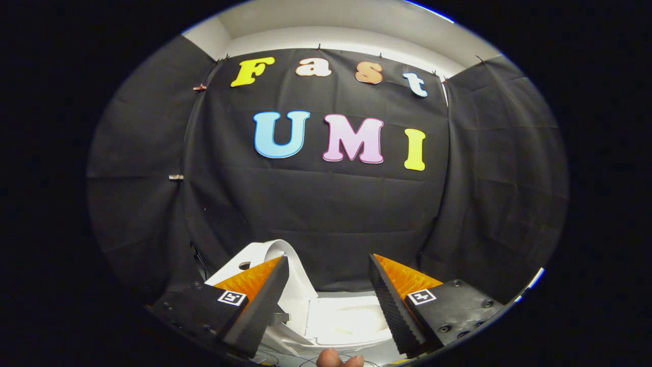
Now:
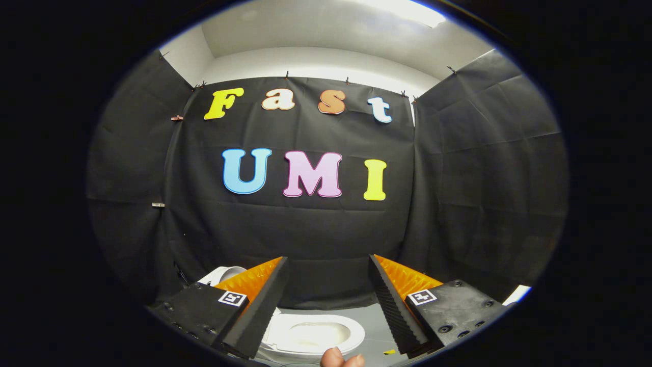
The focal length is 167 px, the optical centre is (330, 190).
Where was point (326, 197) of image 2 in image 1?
[368, 162]
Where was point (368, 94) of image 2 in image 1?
[402, 69]
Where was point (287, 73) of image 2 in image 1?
[319, 45]
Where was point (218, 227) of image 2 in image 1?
[245, 196]
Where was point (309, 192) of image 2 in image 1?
[351, 157]
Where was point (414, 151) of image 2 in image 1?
[449, 126]
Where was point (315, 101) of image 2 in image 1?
[352, 70]
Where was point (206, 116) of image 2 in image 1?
[233, 83]
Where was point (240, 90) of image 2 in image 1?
[271, 59]
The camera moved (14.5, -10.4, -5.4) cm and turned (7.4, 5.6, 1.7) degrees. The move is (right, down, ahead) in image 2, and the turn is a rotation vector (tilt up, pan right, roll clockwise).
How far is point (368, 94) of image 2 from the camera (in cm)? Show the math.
Same point in image 1: (402, 69)
Lens distortion: too large to triangulate
Estimated depth ~ 114.3 cm
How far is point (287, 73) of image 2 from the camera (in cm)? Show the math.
Same point in image 1: (319, 45)
Lens distortion: too large to triangulate
Estimated depth ~ 103.6 cm
